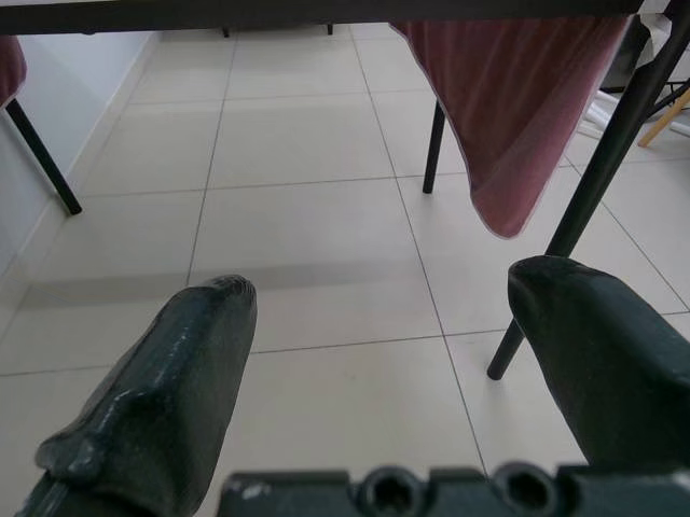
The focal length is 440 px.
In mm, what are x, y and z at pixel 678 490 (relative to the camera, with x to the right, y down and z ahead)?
(36, 26, 47)

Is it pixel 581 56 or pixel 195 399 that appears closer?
pixel 195 399

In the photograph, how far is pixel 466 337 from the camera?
0.926 metres

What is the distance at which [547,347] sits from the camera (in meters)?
0.088

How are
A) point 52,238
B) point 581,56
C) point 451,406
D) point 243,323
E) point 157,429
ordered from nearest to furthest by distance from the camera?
point 157,429, point 243,323, point 581,56, point 451,406, point 52,238

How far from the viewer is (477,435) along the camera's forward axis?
0.777 m

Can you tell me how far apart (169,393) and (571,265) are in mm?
78

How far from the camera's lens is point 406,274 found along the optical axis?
104.1 cm

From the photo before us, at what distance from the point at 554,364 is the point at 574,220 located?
594mm

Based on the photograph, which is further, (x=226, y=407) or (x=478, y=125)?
(x=478, y=125)

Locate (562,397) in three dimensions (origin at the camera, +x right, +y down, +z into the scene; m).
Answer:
(0.042, 0.028, 0.084)

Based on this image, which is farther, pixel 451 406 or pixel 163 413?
pixel 451 406

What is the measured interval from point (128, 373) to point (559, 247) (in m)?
0.674

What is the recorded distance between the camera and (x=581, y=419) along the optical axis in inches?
3.06

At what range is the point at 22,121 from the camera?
1044mm

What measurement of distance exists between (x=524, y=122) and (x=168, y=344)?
1.805 ft

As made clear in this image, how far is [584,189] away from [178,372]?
62.8 centimetres

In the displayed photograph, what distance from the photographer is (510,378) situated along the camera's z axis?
865mm

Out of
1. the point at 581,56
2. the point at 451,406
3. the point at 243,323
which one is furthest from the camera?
the point at 451,406

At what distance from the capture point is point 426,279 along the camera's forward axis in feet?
3.387

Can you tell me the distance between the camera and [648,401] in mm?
62

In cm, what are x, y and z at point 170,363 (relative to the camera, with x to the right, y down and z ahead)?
(-2.6, 1.6, 6.4)

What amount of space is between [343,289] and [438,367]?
0.277m
